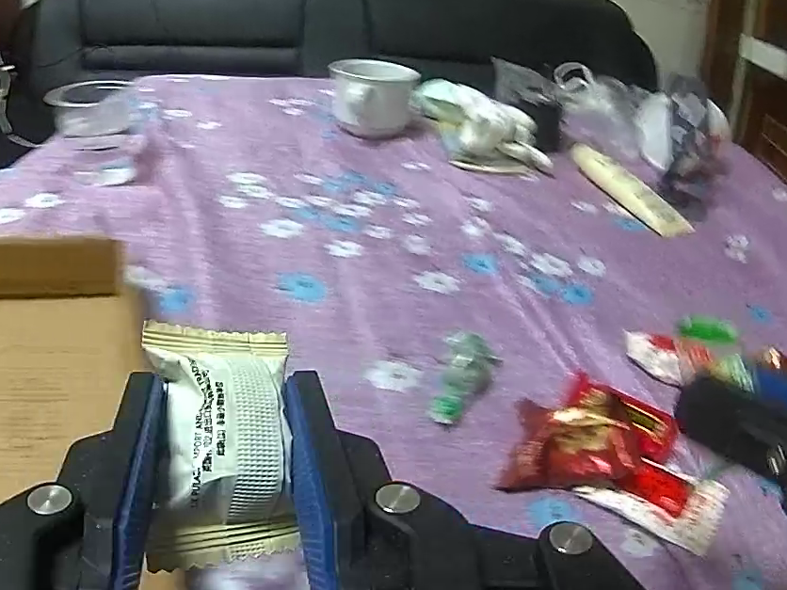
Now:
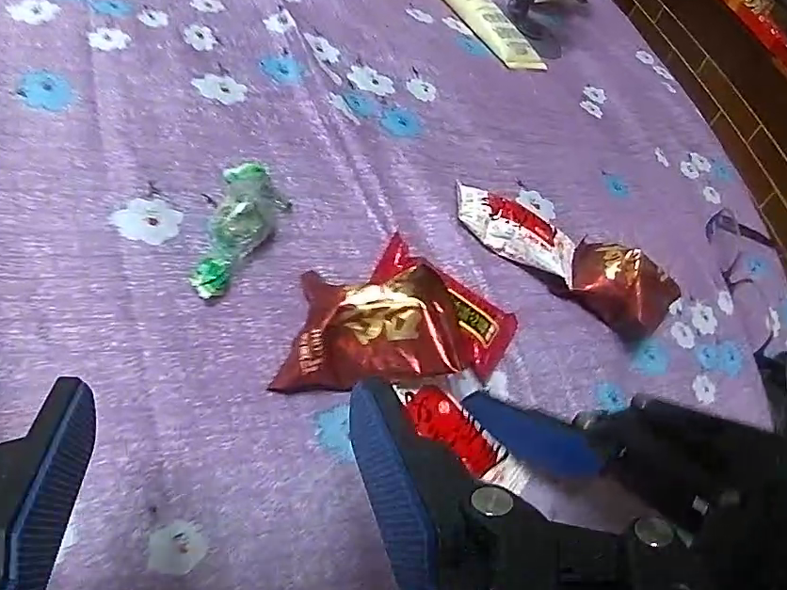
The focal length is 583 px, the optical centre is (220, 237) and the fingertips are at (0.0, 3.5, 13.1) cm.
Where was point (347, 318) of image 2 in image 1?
[555, 432]
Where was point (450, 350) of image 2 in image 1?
[632, 453]
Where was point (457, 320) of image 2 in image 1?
[634, 425]
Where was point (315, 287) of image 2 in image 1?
[528, 411]
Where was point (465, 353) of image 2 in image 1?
[643, 450]
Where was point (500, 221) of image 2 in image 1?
[662, 354]
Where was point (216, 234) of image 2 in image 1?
[447, 382]
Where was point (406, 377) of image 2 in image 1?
[600, 477]
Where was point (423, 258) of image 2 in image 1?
[603, 386]
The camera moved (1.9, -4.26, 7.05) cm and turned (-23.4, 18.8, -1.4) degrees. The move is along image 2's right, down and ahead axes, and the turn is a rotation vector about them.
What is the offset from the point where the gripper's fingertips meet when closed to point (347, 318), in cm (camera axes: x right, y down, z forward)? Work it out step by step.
Match in image 1: (555, 432)
Lens distortion: too large to triangulate
Depth by eye ≈ 19.4 cm
Right of the camera = (x - centre x) * depth / focal length = (347 - 220) * 19.4 / 583 = 4.2 cm
Down from the camera = (y - centre y) * depth / focal length = (318 - 237) * 19.4 / 583 = 2.7 cm
From the fingertips = (right, down, depth) - fingertips = (4.2, 2.7, 19.4) - (0.0, 3.5, 13.1) = (4.2, -0.8, 6.3) cm
Would closing now pinch that exact spot? no
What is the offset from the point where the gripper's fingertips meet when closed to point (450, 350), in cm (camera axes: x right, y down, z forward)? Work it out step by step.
Match in image 1: (632, 453)
Lens distortion: too large to triangulate
Depth by eye ≈ 18.6 cm
Right of the camera ≈ 7.9 cm
Down from the camera ≈ 3.9 cm
From the fingertips = (right, down, depth) - fingertips = (7.9, 3.9, 18.6) - (0.0, 3.5, 13.1) = (7.9, 0.4, 5.5) cm
Would closing now pinch that exact spot? no
